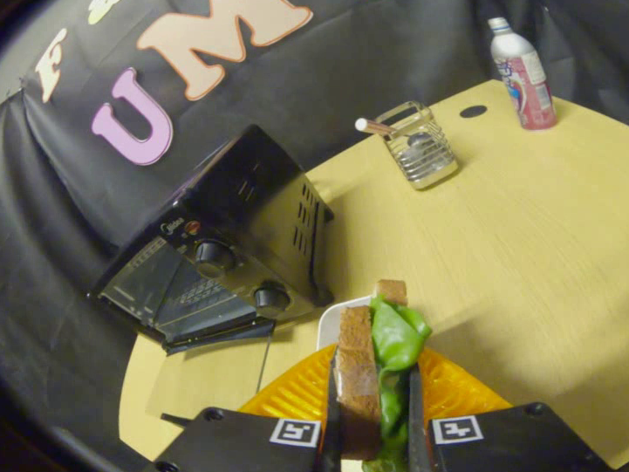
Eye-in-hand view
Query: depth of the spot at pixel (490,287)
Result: ~20.7 cm
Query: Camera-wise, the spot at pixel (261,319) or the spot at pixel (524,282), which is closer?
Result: the spot at pixel (524,282)
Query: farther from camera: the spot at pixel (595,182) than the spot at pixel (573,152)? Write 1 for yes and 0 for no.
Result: 0
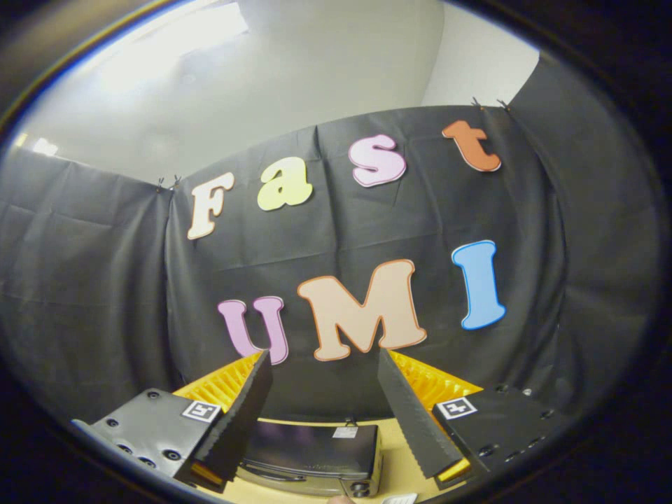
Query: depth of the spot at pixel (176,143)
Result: ~94.1 cm
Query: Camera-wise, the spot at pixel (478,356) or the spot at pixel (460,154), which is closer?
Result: the spot at pixel (478,356)
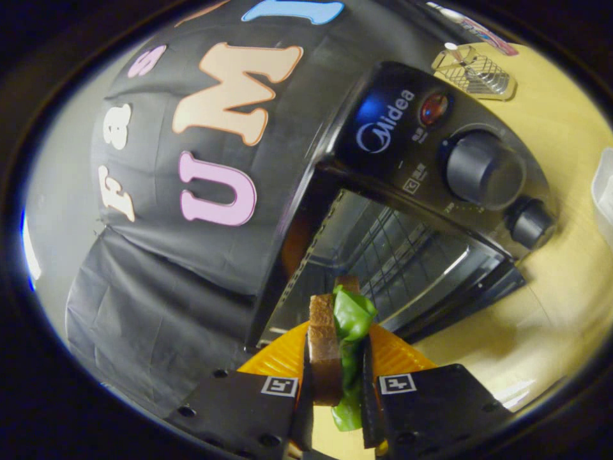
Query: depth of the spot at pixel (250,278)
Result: ~88.1 cm
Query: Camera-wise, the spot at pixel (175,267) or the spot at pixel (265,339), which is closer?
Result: the spot at pixel (265,339)
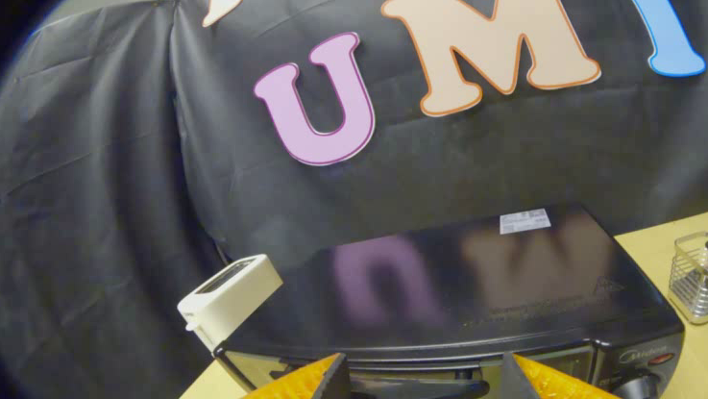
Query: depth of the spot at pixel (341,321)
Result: ~19.9 cm
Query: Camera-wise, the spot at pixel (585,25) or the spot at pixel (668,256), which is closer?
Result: the spot at pixel (668,256)
